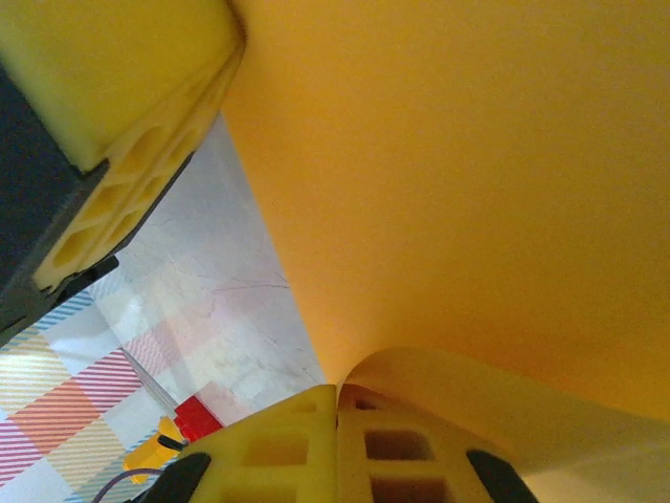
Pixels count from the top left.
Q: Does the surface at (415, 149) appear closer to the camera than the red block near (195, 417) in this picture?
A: Yes
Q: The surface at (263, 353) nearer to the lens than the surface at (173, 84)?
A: No
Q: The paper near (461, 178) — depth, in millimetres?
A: 61
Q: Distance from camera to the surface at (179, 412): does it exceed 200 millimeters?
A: Yes
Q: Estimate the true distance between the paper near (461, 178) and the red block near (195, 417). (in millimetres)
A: 330
